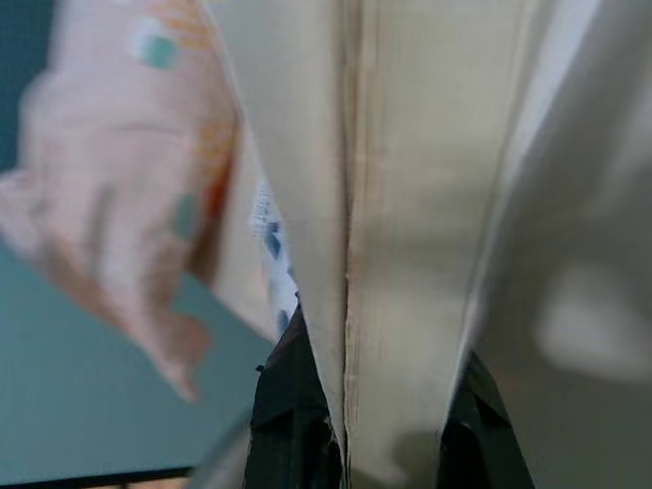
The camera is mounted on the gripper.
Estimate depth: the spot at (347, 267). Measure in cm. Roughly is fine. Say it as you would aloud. Six centimetres.
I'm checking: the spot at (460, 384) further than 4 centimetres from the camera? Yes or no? Yes.
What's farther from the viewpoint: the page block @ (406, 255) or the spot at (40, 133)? The spot at (40, 133).
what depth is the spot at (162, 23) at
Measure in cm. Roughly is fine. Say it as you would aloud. Thirty-one centimetres.
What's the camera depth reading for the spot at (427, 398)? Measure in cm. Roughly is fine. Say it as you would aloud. Six centimetres.
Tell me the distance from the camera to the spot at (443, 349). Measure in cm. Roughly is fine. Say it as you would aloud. Six centimetres.
